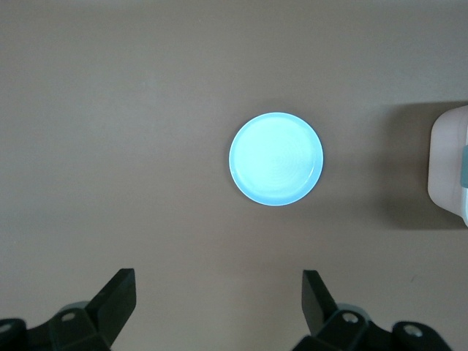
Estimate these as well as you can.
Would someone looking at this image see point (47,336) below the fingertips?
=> Yes.
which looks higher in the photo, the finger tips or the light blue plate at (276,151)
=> The light blue plate at (276,151).
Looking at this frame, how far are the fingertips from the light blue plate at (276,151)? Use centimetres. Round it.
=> 43 centimeters.
